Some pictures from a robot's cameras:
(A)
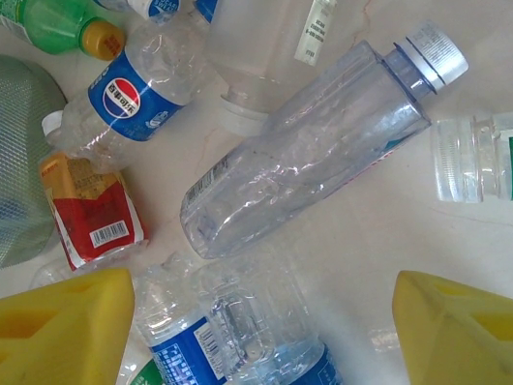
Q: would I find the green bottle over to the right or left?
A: Left
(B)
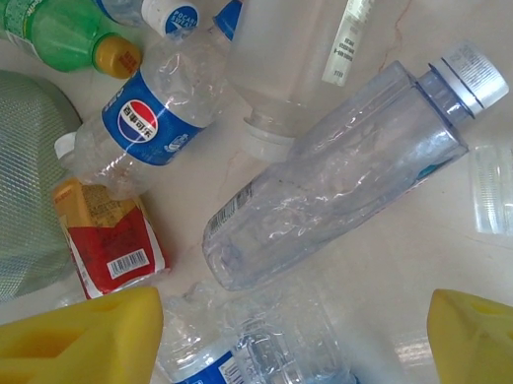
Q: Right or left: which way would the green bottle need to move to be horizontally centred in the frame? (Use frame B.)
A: Right
